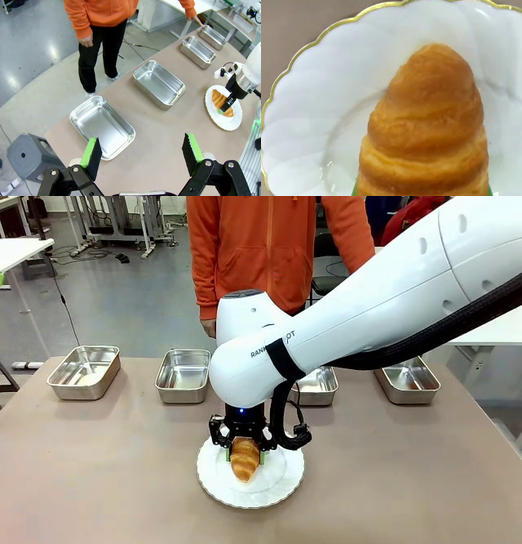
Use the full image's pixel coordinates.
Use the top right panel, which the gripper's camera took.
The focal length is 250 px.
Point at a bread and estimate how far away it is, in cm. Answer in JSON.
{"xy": [424, 156], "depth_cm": 9.2}
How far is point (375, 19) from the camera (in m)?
0.096
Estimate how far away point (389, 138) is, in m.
0.094
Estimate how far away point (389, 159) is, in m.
0.097
